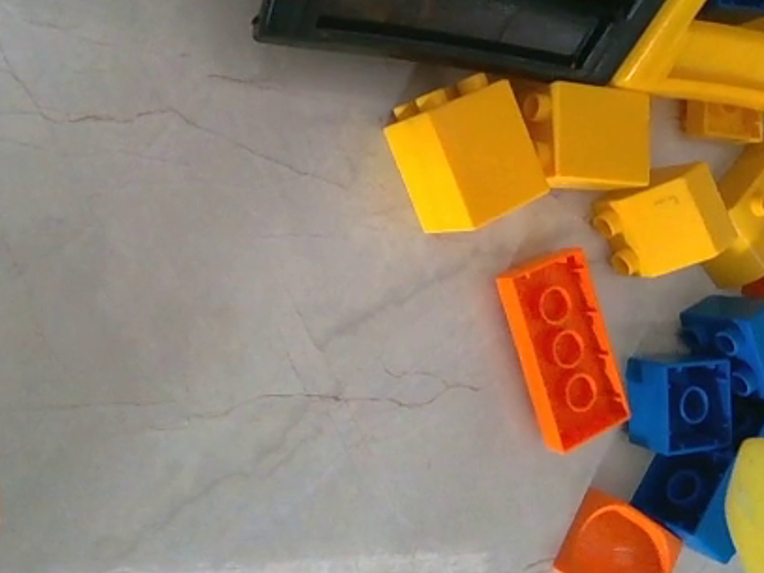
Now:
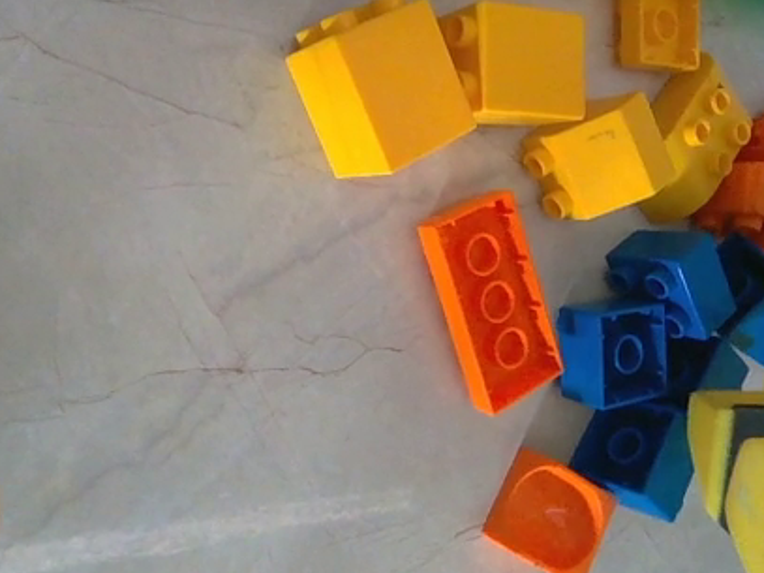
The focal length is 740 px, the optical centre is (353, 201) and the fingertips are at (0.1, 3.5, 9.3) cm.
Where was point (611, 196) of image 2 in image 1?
[675, 255]
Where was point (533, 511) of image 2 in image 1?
[601, 548]
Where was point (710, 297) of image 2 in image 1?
out of view
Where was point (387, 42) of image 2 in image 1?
[472, 116]
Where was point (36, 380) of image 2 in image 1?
[169, 395]
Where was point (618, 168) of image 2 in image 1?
[682, 230]
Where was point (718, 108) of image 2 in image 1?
out of view
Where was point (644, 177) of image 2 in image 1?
[707, 239]
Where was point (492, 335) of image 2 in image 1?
[563, 379]
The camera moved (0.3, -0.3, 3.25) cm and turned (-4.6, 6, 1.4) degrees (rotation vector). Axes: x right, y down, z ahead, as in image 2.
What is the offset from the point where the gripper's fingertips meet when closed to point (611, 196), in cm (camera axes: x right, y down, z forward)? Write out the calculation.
Same point in image 1: (675, 255)
Lens distortion: small, but the shift is too small to rely on once the turn is undone
Depth by eye ≈ 24.0 cm
Right of the camera = (x - centre x) · depth / focal length = (611 - 353) · 24.0 / 740 = 8.4 cm
Down from the camera = (y - centre y) · depth / focal length = (196 - 201) · 24.0 / 740 = -0.2 cm
From the fingertips = (right, down, depth) - fingertips = (8.4, -0.2, 24.0) - (0.1, 3.5, 9.3) = (8.3, -3.7, 14.7) cm
Between the fingers? no
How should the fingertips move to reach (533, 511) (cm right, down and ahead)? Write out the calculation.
Same point in image 1: (601, 548)
Lens distortion: small
With the camera's turn undone = (601, 548) rotated by (4.6, -6, -1.4) degrees = (518, 465)
Disparity in y = 465 - 511 = -46 px
Pixels from centre = 465 - 201 = 264 px
Depth = (focal length · move down - pixels from centre · move ahead) / disparity = (740 · (-0.3) - 264 · 3.25) / (-46) = (-222 - 858) / (-46) = -1080 / (-46) = 23.5 cm
Right of the camera = (x - centre x) · depth / focal length = (533 - 353) · 23.5 / 740 = 5.7 cm
Down from the camera = (y - centre y) · depth / focal length = (511 - 201) · 23.5 / 740 = 9.8 cm
From the fingertips = (right, down, depth) - fingertips = (5.7, 9.8, 23.5) - (0.1, 3.5, 9.3) = (5.6, 6.3, 14.2) cm
Between the fingers? no
